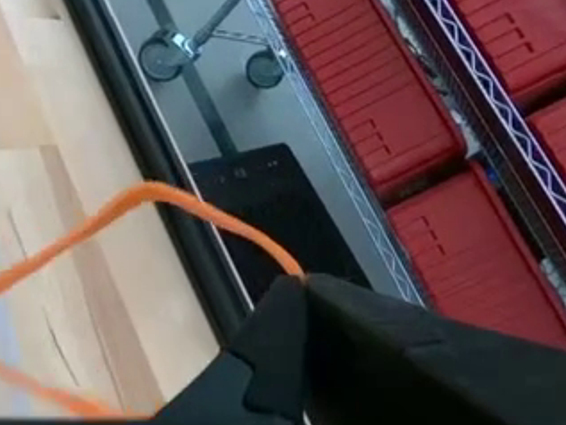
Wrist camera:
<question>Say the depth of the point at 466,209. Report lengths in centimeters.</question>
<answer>Roughly 117.3 cm.</answer>
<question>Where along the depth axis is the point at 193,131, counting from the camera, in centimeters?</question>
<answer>The point at 193,131 sits about 154.0 cm away.</answer>
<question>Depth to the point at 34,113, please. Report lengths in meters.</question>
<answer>That's 0.346 m.</answer>
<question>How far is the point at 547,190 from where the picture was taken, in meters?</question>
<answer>About 0.978 m from the camera.</answer>
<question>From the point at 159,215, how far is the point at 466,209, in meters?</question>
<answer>Around 0.913 m, point to point.</answer>
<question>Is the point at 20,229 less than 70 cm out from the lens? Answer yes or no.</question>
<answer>Yes.</answer>
